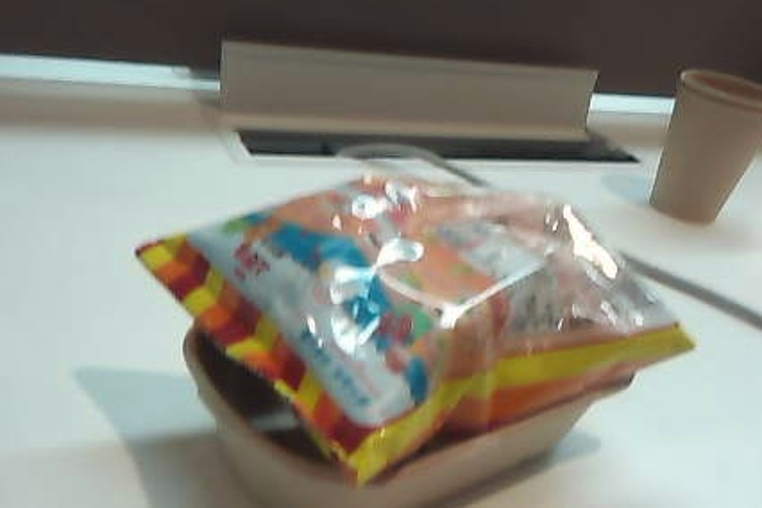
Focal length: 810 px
Input: Before I go further, how long is the cup?
Output: about 11.4 cm
